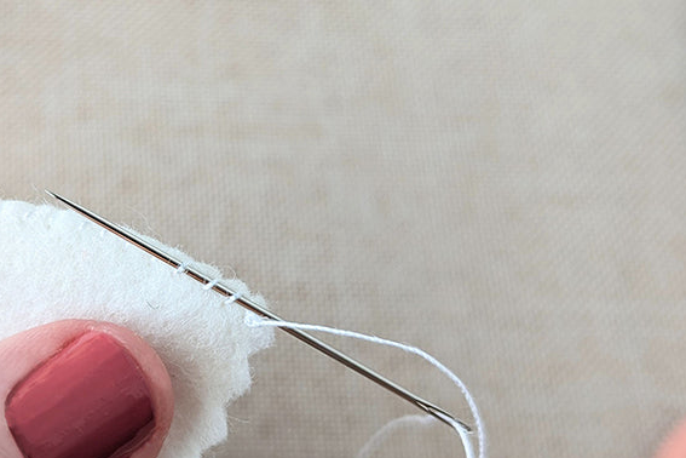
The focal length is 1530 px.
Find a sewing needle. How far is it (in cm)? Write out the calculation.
Pixel: (270, 314)
Opposite edges: (51, 190), (470, 428)
Span in the image = √((470 − 51)² + (428 − 190)²) = 482 px
True span ≈ 4.1 cm
Depth = focal length × true span ÷ span in the image = 1530 × 4.1 ÷ 482 = 13.0 cm
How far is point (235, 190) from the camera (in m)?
0.186
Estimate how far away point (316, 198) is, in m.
0.187
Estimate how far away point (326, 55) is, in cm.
19.4
